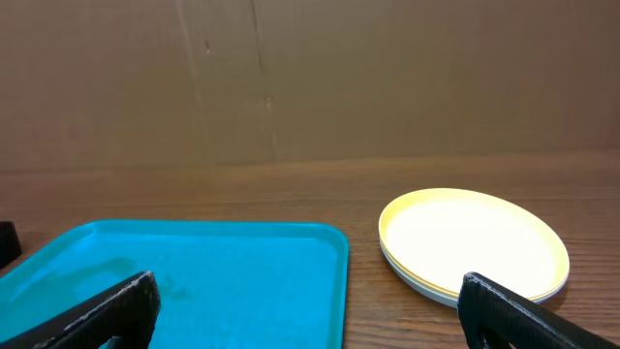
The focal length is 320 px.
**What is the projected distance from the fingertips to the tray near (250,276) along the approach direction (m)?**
0.202 m.

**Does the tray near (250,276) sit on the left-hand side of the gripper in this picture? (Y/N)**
Y.

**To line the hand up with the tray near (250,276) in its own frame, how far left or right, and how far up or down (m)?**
Left 0.066 m; down 0.182 m.

